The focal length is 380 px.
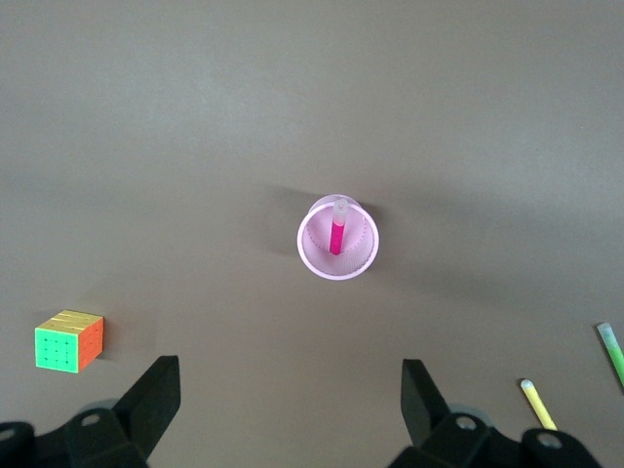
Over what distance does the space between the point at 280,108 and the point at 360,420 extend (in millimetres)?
472

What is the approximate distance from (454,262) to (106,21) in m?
0.544

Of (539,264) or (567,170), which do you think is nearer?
(567,170)

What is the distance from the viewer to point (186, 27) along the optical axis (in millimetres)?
461

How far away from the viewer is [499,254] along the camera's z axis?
1.682 ft

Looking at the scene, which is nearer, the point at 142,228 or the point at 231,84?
the point at 231,84

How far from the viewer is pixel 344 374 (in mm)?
565

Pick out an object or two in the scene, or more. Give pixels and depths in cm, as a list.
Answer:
- pink cup (336, 238): 45.6 cm

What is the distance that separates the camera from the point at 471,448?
0.094m

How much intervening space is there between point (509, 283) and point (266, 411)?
1.338ft

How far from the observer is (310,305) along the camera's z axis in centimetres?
54.1

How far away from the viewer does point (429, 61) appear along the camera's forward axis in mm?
459

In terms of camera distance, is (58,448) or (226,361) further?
(226,361)

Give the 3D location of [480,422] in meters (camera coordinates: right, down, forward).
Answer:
(0.046, 0.051, 0.104)

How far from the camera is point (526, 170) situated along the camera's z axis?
1.590 feet

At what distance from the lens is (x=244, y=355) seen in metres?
0.564

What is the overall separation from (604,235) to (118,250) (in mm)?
667

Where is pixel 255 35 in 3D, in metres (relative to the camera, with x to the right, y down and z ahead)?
(-0.072, -0.248, 0.460)
